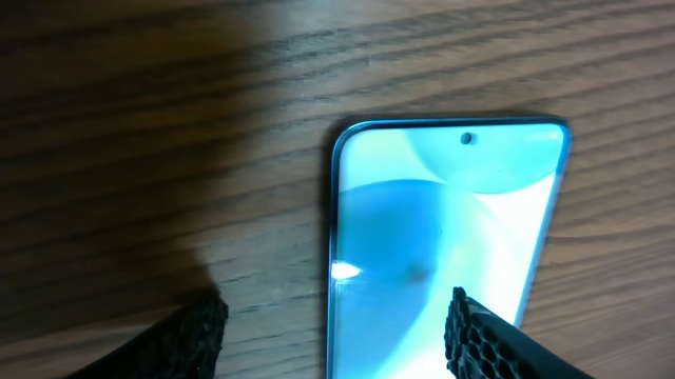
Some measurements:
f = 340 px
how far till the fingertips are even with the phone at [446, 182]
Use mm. 17 millimeters in the pointing direction.
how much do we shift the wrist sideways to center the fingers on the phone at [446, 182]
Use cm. Something like 3.1 centimeters right.
